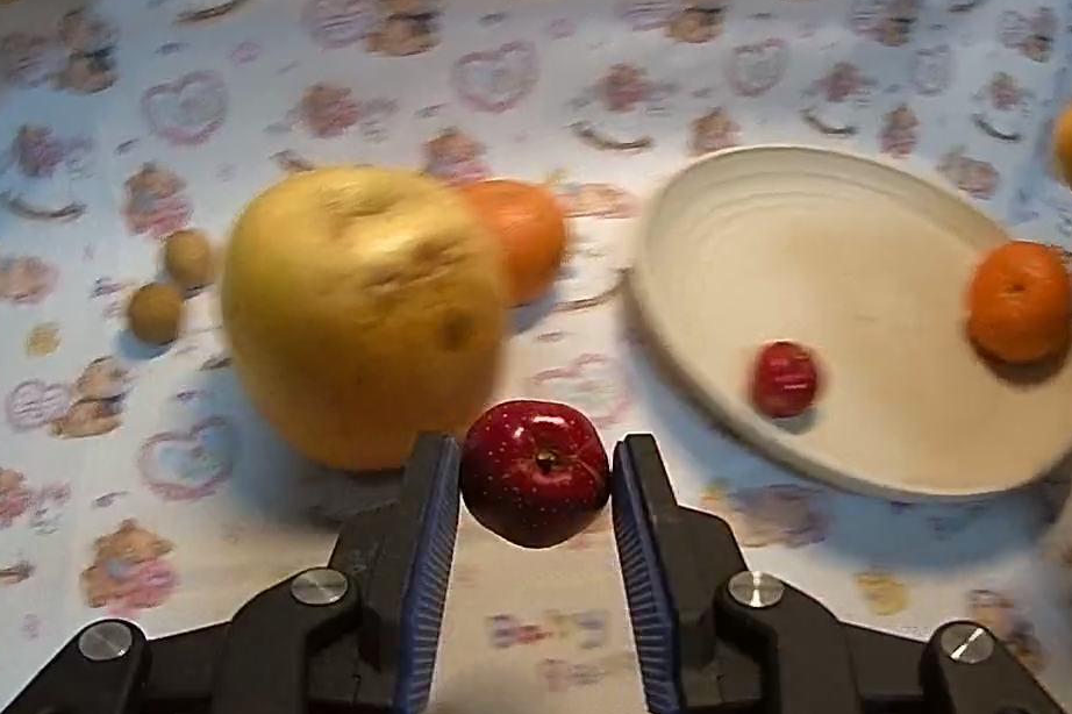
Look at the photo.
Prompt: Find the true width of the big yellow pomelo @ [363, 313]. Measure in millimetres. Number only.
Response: 78

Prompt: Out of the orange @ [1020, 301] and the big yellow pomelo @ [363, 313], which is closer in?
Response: big yellow pomelo

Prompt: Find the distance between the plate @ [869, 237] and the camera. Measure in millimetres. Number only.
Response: 301

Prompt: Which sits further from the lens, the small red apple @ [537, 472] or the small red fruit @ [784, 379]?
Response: small red fruit

